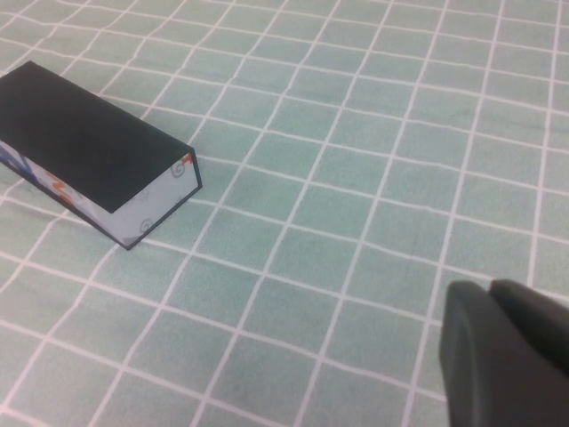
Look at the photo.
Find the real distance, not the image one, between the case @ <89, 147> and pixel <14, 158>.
5.8 centimeters
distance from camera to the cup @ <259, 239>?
not in frame
